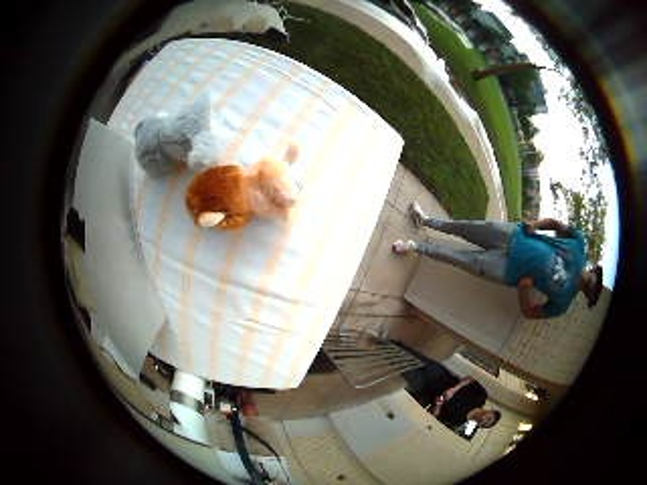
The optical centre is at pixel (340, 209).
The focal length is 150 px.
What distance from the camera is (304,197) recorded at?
0.239 meters

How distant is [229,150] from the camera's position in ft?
0.588

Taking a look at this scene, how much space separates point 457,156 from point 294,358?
257.2 cm

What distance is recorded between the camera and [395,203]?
1283 millimetres

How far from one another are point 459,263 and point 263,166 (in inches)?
47.70

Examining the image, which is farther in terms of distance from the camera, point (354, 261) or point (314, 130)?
point (354, 261)

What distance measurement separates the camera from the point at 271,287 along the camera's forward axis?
0.753ft

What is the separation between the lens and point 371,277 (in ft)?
4.188

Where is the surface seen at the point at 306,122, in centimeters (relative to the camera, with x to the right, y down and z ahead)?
(-5.4, -16.8, 22.3)

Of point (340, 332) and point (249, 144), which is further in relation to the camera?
point (340, 332)

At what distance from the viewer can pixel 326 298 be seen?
278 mm

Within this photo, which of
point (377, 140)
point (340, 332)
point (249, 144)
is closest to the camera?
point (249, 144)

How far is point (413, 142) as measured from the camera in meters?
1.269

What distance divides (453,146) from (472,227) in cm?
142.1

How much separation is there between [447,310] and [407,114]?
190.5cm

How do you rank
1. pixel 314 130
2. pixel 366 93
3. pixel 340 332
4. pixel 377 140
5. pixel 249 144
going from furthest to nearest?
pixel 366 93
pixel 340 332
pixel 377 140
pixel 314 130
pixel 249 144

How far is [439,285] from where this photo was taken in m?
1.245

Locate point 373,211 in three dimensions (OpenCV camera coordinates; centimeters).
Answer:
(6.9, -2.3, 30.1)

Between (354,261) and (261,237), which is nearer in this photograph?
(261,237)

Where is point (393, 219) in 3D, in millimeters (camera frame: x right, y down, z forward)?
(482, -30, 1295)

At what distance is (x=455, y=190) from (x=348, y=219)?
2140mm

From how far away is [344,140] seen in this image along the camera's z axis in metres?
0.256

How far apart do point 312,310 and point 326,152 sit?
11.43 inches
